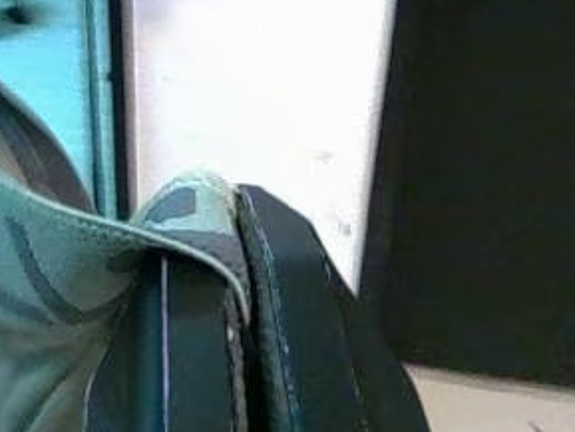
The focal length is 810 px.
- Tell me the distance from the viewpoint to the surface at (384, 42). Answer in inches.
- The surface at (384, 42) sits about 37.2 in away.
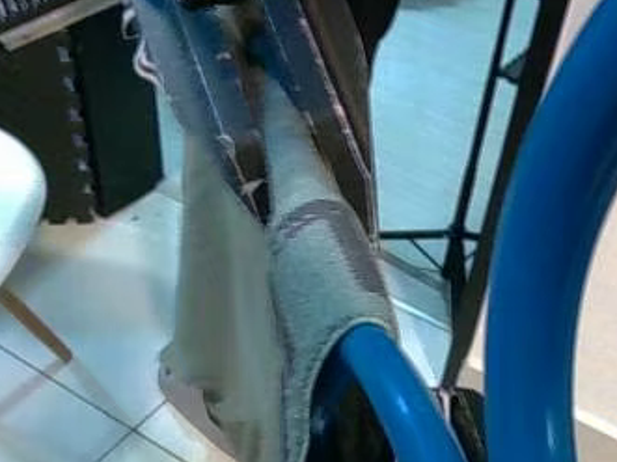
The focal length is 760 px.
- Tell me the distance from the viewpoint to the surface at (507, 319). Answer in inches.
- The surface at (507, 319) sits about 2.4 in away.
